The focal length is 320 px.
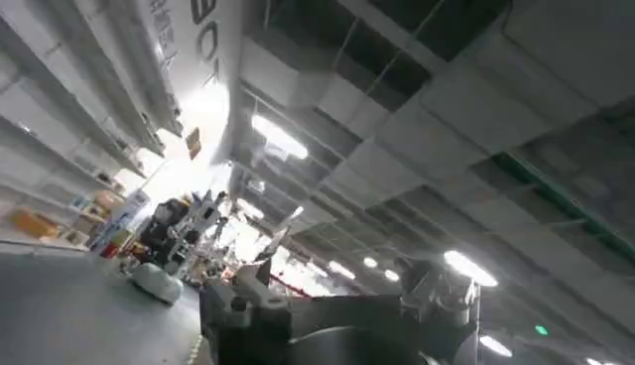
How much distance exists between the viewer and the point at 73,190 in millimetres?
3172

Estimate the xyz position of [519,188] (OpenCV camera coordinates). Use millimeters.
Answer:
(2824, 24, 4540)

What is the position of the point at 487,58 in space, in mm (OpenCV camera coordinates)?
(1406, -1081, 2684)

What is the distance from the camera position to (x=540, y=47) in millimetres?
2377

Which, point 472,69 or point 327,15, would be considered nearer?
point 472,69

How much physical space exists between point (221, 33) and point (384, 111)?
245.9cm

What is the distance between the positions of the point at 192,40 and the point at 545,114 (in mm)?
3627

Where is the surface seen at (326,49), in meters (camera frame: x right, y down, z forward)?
(0.106, -2.069, 4.839)

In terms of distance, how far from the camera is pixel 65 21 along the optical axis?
1.832 metres

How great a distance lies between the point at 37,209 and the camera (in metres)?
2.784

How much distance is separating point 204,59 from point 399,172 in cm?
321.6

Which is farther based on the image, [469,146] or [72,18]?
[469,146]

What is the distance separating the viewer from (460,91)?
3122 mm

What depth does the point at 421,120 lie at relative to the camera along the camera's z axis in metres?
3.845

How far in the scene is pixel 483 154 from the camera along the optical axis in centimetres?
366.4

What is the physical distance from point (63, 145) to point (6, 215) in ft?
2.200

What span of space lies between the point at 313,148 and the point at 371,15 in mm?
3594

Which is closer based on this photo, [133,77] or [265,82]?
[133,77]

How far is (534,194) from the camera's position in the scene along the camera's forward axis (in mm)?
4591

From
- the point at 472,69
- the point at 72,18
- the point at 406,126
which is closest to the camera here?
the point at 72,18

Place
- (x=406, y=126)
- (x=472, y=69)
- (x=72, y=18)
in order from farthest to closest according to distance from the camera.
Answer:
(x=406, y=126) > (x=472, y=69) > (x=72, y=18)

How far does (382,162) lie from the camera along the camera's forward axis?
5153 mm

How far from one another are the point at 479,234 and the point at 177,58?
18.857 feet
